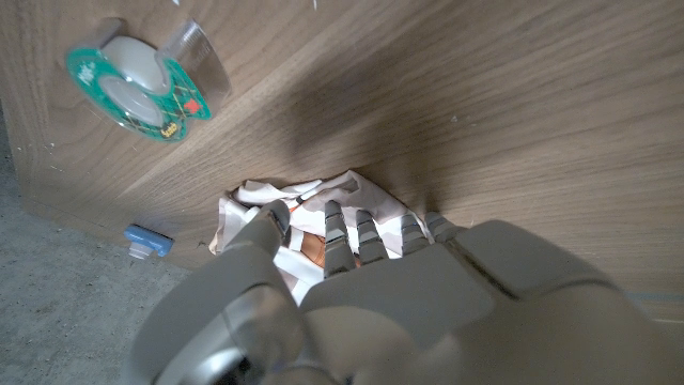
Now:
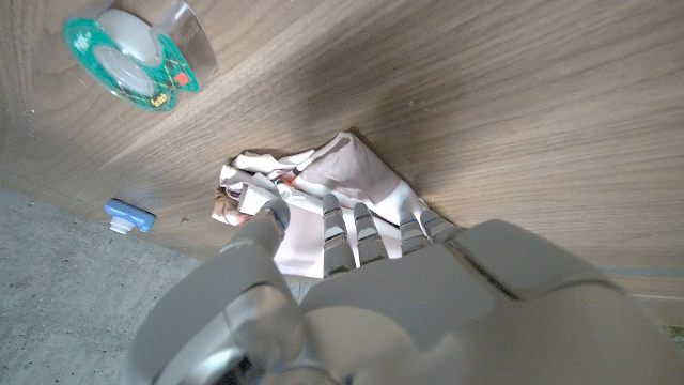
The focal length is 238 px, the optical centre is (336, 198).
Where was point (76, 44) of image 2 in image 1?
[81, 76]
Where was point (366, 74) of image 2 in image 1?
[401, 88]
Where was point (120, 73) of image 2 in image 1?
[128, 103]
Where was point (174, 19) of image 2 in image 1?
[182, 42]
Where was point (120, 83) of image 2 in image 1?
[128, 115]
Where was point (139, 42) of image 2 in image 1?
[145, 69]
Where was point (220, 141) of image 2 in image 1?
[236, 167]
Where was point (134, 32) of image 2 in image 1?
[140, 59]
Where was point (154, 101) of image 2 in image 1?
[164, 131]
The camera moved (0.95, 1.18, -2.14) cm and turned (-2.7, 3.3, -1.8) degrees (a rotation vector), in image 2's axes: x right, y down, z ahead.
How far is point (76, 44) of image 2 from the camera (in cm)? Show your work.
Same point in image 1: (81, 76)
Lens distortion: small, but non-square pixels can throw off triangulation
Estimated depth ≈ 13.2 cm
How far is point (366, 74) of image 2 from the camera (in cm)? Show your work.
Same point in image 1: (401, 88)
Lens distortion: small, but non-square pixels can throw off triangulation
Estimated depth ≈ 13.6 cm
